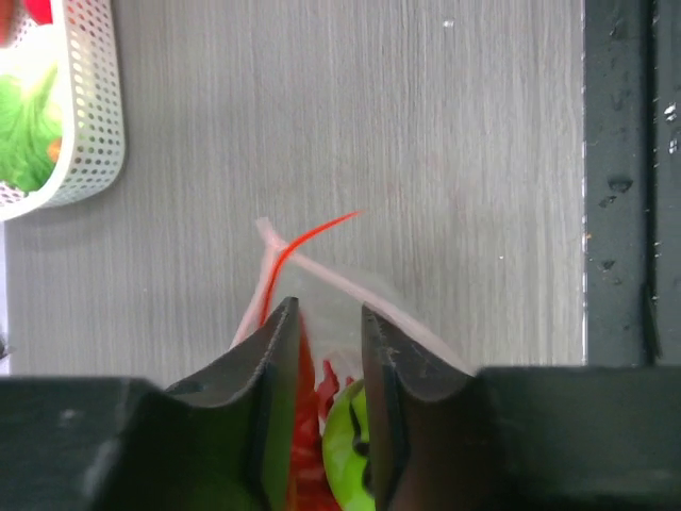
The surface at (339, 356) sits 37.8 centimetres from the camera.
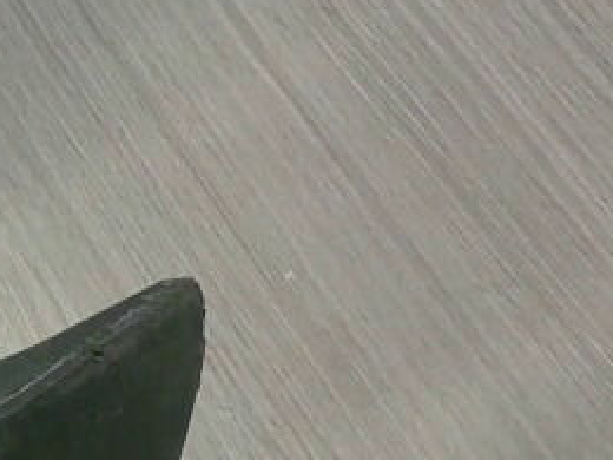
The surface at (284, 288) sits 47.0 centimetres from the camera.
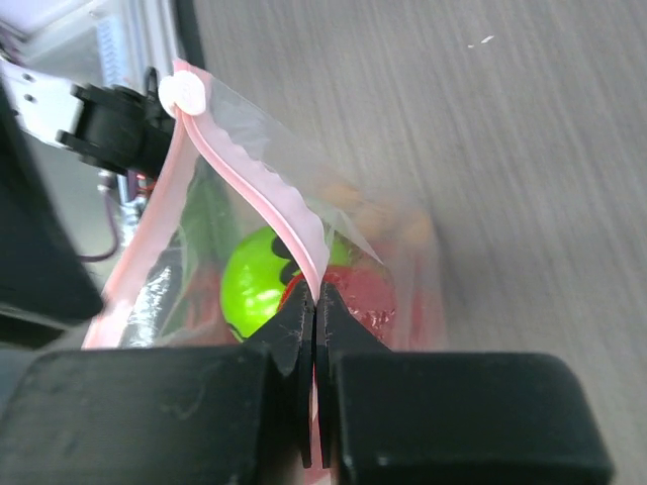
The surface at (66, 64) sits 61.1 centimetres from the camera.
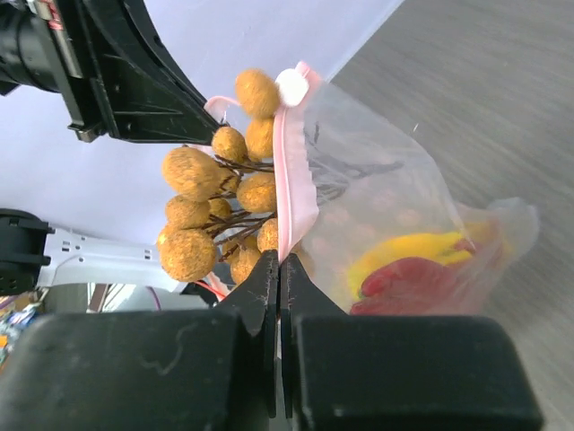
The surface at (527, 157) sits 44.4 centimetres from the camera.
